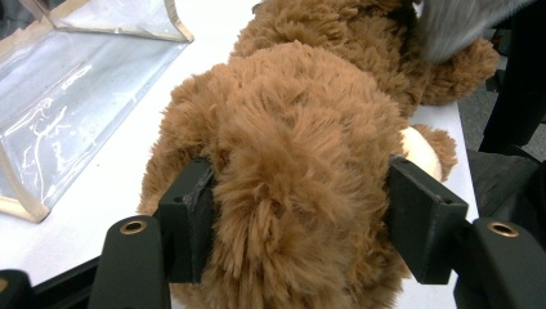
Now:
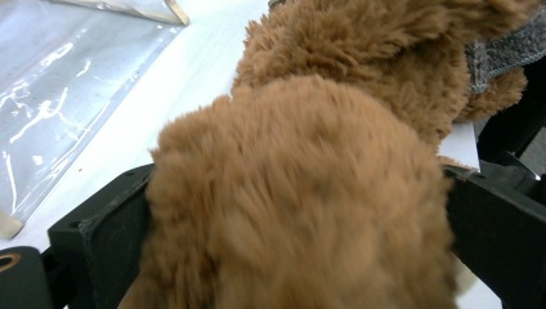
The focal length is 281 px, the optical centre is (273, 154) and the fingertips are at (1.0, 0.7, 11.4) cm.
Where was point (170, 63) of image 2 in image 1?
[177, 74]
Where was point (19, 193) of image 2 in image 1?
[46, 185]
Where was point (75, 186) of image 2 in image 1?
[93, 178]
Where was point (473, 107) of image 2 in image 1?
[451, 81]
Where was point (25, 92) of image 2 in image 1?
[52, 105]
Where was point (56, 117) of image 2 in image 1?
[78, 124]
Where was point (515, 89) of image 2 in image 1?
[487, 61]
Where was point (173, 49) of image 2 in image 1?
[179, 62]
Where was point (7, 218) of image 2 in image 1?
[37, 204]
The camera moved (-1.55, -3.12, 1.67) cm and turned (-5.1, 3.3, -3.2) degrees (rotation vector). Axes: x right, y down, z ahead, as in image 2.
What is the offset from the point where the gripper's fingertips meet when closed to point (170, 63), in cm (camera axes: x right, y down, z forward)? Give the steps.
In image 1: (177, 74)
Lens distortion: small
With the camera's turn undone = (177, 74) rotated by (5.1, -3.3, 3.2) degrees = (161, 38)
Shift in y = 38 - 63 = -25 px
Pixels from centre = 38 - 154 = -116 px
Depth = (focal length * move down - pixels from centre * move ahead) / shift = (281 * (-3.12) - (-116) * 1.67) / (-25) = (-876.72 - (-193.72)) / (-25) = -683 / (-25) = 27.3 cm
Right of the camera = (x - centre x) * depth / focal length = (170 - 273) * 27.3 / 281 = -10.0 cm
Down from the camera = (y - centre y) * depth / focal length = (63 - 154) * 27.3 / 281 = -8.8 cm
From the fingertips = (right, down, depth) - fingertips = (-10.0, -8.8, 27.3) - (1.0, 0.7, 11.4) = (-11.0, -9.5, 15.9) cm
Would closing now pinch that exact spot? no
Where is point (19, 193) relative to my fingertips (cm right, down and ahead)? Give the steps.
In image 1: (46, 185)
Lens distortion: small
With the camera's turn undone = (46, 185) rotated by (5.1, -3.3, 3.2) degrees = (18, 147)
Shift in y = 147 - 193 = -46 px
Pixels from centre = 147 - 154 = -7 px
Depth = (focal length * move down - pixels from centre * move ahead) / shift = (281 * (-3.12) - (-7) * 1.67) / (-46) = (-876.72 - (-11.69)) / (-46) = -865.03 / (-46) = 18.8 cm
Right of the camera ≈ -17.2 cm
Down from the camera ≈ 2.7 cm
From the fingertips = (right, down, depth) - fingertips = (-17.2, 2.7, 18.8) - (1.0, 0.7, 11.4) = (-18.2, 2.0, 7.4) cm
Would closing now pinch that exact spot? no
